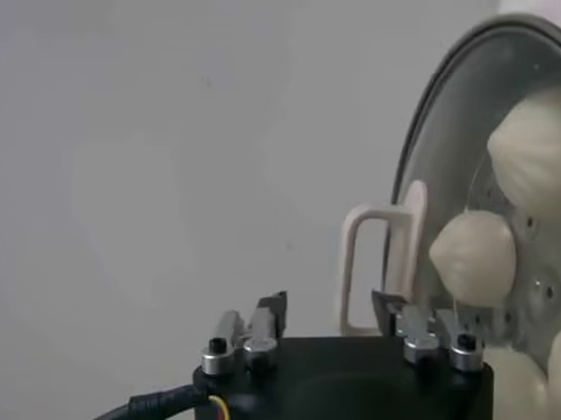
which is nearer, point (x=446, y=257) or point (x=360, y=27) point (x=446, y=257)
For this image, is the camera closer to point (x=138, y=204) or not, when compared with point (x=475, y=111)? no
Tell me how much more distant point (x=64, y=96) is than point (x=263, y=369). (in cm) 42
